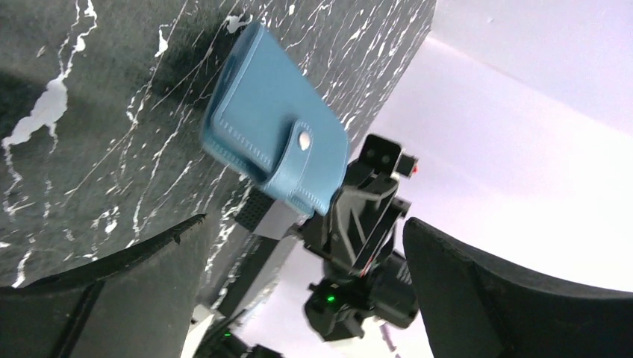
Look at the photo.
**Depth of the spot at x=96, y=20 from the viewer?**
11.1 cm

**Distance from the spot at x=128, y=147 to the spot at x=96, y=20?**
6.2 cm

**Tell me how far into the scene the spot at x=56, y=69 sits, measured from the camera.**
10.9 cm

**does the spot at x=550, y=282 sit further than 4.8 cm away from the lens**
Yes

